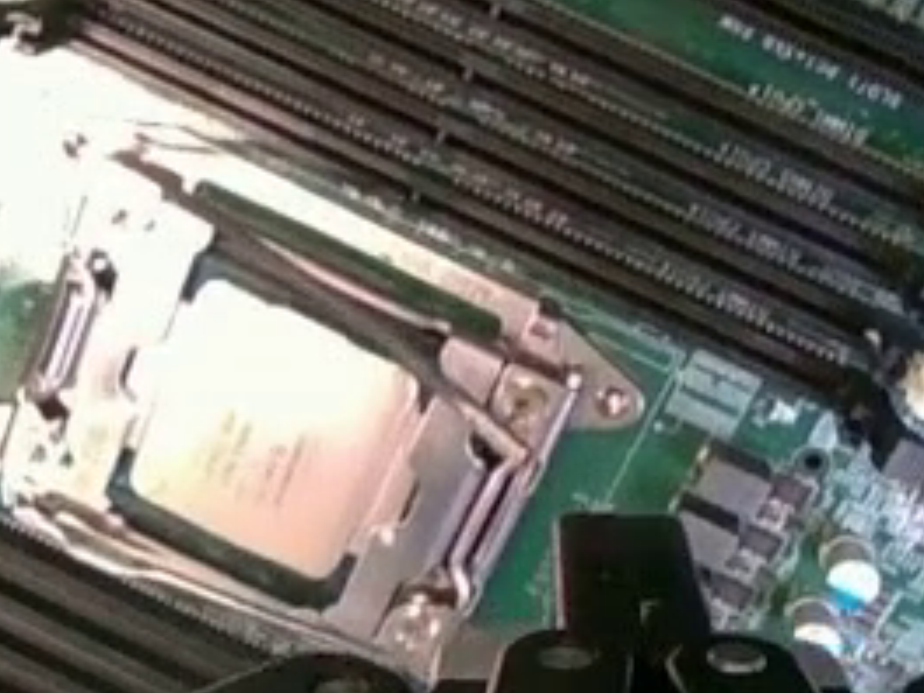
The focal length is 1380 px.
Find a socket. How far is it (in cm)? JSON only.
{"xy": [61, 348], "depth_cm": 22.6}
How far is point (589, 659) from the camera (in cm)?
10.9
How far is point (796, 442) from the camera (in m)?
0.214
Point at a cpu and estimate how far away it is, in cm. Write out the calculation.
Pixel: (260, 442)
Edge pixels: (153, 385), (387, 502)
Apparent span = sqrt((387 - 153)^2 + (502 - 385)^2) = 262 px
Physical span: about 4.2 cm
Distance = focal length * physical span / apparent span = 1380 * 4.2 / 262 = 22.1 cm
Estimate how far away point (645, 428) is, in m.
0.217
